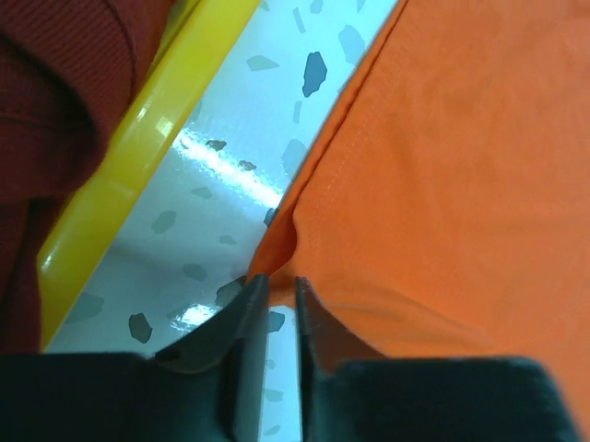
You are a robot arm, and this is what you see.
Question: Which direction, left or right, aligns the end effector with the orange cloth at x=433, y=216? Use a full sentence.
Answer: Horizontally, the orange cloth is offset from the gripper to the right.

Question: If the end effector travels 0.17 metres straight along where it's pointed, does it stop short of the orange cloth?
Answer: No

